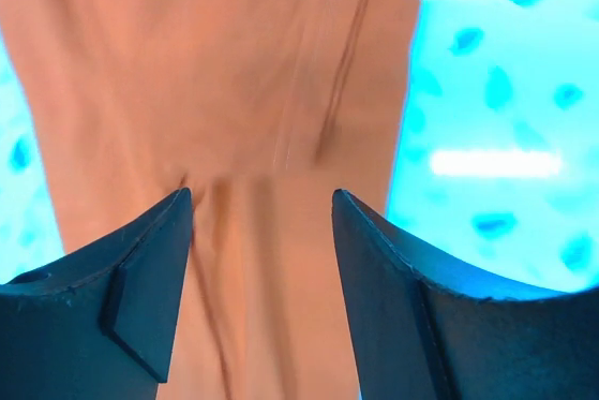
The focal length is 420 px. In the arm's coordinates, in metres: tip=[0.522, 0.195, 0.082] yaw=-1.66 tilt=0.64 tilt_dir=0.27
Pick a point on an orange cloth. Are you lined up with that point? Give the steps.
Orange cloth: pixel (207, 38)
Going straight down, the gripper lands at: (295, 149)
Error right in the image ≈ -0.042 m
Error up in the image ≈ 0.053 m
Image right, in the arm's axes = (cos(yaw), sin(yaw)) = (cos(-1.66), sin(-1.66)) = (-0.089, -0.996)
Image up, in the arm's axes = (-sin(yaw), cos(yaw)) = (0.996, -0.089)
Move = error right × image right + error up × image up = -0.042 × (-0.089, -0.996) + 0.053 × (0.996, -0.089) = (0.057, 0.037) m
Target = tip + move = (0.522, 0.195) + (0.057, 0.037) = (0.579, 0.232) m
Length of the move = √(0.057² + 0.037²) = 0.068 m
Lined up (within 0.02 m)? 0.068 ≥ 0.02, so no
